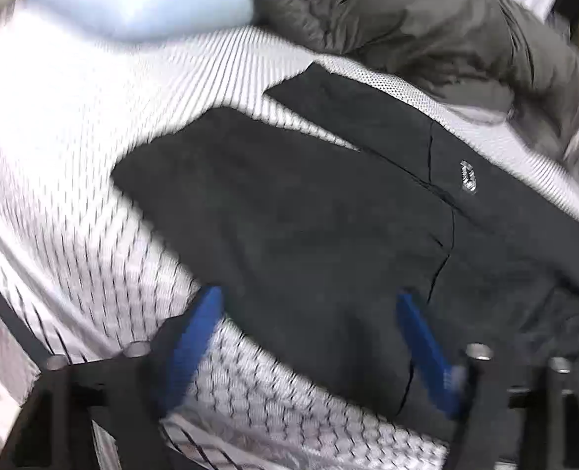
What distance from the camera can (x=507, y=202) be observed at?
33.5 cm

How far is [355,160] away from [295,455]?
255mm

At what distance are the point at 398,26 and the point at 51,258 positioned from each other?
64.0cm

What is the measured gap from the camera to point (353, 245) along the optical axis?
0.711 ft

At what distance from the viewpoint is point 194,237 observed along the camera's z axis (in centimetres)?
18.5

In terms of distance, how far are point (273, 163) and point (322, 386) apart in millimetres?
175

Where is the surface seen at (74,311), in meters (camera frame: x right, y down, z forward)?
(-0.141, 0.053, 0.158)

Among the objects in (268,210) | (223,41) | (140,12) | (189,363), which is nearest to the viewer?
(189,363)

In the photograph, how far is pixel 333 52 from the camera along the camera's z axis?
53.8cm

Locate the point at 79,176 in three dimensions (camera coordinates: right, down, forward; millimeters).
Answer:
(-158, -40, 184)

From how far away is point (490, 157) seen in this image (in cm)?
45.3

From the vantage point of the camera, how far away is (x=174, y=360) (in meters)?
0.08

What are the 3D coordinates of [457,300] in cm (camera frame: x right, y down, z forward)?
(13.1, 5.5, 20.8)

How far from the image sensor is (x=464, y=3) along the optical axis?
43.4 centimetres

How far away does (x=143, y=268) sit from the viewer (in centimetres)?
16.6

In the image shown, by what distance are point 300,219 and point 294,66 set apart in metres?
0.35

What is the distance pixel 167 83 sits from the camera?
29.7 cm

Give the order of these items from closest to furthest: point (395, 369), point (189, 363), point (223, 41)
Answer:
point (189, 363) → point (395, 369) → point (223, 41)

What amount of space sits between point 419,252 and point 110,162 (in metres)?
0.26

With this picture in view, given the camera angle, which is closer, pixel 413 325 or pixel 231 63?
pixel 413 325

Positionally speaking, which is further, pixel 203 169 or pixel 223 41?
pixel 223 41

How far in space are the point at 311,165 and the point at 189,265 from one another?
0.455 ft

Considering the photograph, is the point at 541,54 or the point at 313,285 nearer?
the point at 313,285
